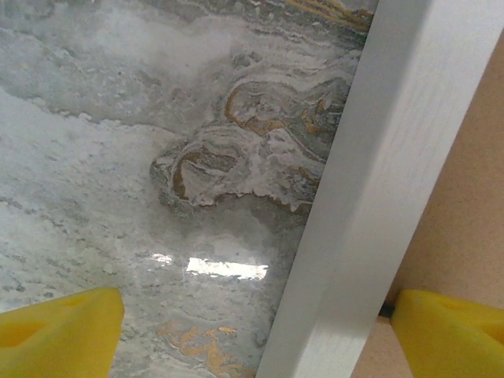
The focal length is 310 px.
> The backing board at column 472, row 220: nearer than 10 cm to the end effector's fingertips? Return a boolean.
True
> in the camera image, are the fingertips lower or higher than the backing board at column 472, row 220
Lower
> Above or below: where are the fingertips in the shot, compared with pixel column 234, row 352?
Above
